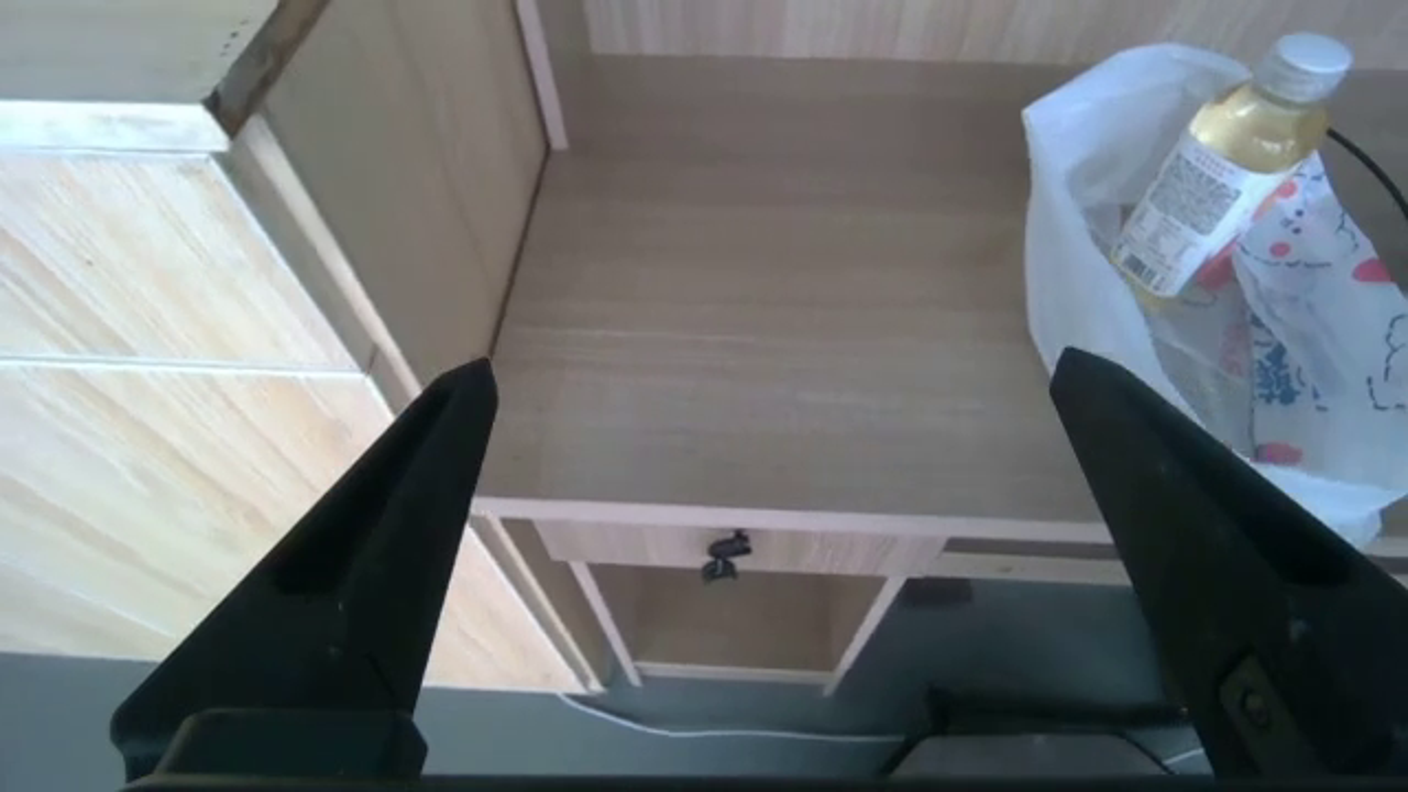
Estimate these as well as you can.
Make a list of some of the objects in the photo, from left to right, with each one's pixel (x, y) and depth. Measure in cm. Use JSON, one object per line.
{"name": "light wooden cabinet", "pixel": [742, 282], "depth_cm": 53.4}
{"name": "plastic bottle", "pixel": [1250, 137], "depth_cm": 41.4}
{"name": "white plastic bag", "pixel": [1290, 346], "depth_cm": 46.4}

